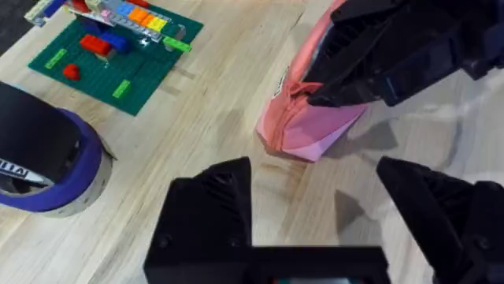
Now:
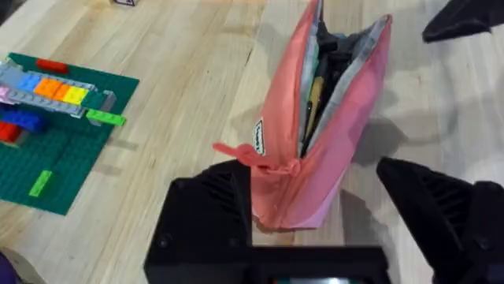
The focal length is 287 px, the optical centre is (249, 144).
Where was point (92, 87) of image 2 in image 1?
[170, 20]
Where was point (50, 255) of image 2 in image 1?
[121, 141]
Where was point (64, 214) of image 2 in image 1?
[134, 115]
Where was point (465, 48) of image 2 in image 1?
out of view
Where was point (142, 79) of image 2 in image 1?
[205, 24]
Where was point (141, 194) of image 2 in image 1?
[192, 112]
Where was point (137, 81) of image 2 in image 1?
[201, 25]
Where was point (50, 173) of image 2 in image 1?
[128, 82]
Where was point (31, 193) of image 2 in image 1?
[113, 94]
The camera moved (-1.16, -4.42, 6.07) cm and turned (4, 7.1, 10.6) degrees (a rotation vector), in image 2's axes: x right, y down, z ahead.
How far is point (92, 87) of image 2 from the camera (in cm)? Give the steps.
Same point in image 1: (170, 20)
Lens distortion: small
With the camera's turn undone = (170, 20) rotated by (-4, -7.1, -10.6) degrees = (112, 58)
Shift in y = 58 - 87 = -29 px
Pixels from centre = 58 - 144 = -86 px
Depth = (focal length * move down - pixels from centre * move ahead) / shift = (287 * (-4.42) - (-86) * 6.07) / (-29) = (-1268.54 - (-522.02)) / (-29) = -746.52 / (-29) = 25.7 cm
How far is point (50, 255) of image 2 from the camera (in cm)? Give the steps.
Same point in image 1: (121, 141)
Lens distortion: small
With the camera's turn undone = (121, 141) rotated by (-4, -7.1, -10.6) degrees = (79, 190)
Shift in y = 190 - 255 = -65 px
Pixels from centre = 190 - 144 = 46 px
Depth = (focal length * move down - pixels from centre * move ahead) / shift = (287 * (-4.42) - 46 * 6.07) / (-65) = (-1268.54 - 279.22) / (-65) = -1547.76 / (-65) = 23.8 cm
